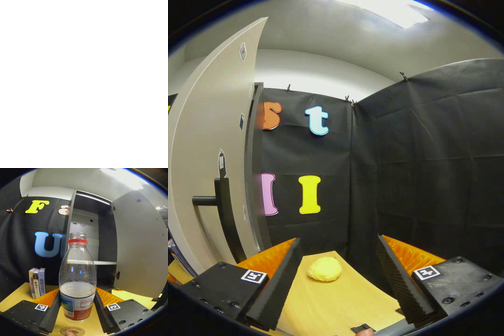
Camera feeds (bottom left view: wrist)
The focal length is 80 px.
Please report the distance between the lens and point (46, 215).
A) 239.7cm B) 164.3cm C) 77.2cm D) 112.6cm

C)

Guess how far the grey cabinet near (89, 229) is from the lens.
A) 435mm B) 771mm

B)

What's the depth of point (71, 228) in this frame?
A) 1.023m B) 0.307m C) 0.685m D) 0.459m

C)

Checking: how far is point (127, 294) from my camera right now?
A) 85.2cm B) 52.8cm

B)

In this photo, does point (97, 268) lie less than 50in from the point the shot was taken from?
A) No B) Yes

B)

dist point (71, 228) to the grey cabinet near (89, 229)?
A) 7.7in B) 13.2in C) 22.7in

A)

